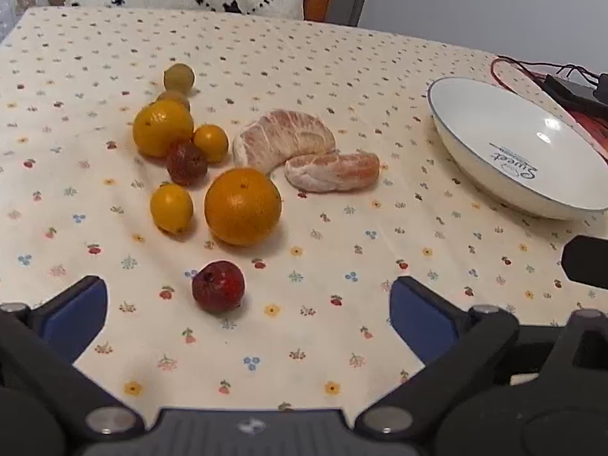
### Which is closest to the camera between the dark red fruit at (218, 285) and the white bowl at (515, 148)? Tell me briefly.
That would be the dark red fruit.

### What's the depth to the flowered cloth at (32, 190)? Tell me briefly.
10.3 inches from the camera.

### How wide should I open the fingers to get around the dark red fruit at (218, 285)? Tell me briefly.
Approximately 1.0 inches.

